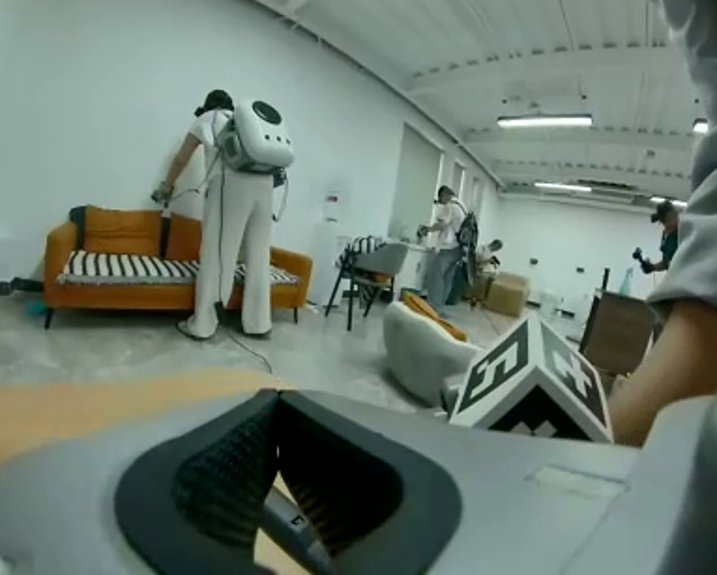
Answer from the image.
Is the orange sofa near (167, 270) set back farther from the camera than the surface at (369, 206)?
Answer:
No
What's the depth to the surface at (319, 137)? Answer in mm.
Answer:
Depth: 2564 millimeters.
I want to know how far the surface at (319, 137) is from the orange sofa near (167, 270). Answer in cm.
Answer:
Approximately 200.3 centimeters.
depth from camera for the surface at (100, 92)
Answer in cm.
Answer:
Around 106.3 centimeters.
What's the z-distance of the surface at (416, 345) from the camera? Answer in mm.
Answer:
It's about 1436 millimeters away.
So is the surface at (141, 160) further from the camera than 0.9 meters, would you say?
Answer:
Yes
